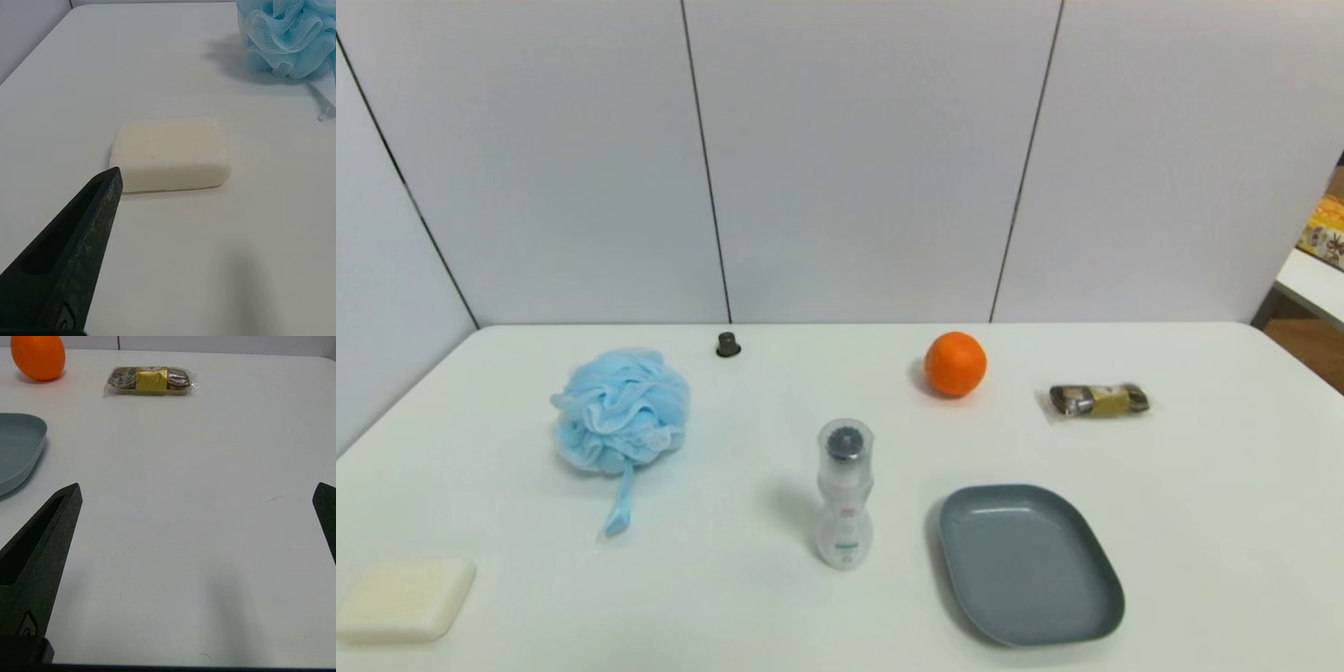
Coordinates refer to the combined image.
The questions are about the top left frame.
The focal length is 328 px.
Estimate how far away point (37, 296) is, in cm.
7.3
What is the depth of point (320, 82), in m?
0.353
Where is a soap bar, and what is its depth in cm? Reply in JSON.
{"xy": [170, 153], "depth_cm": 23.0}
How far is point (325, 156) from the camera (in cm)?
26.8
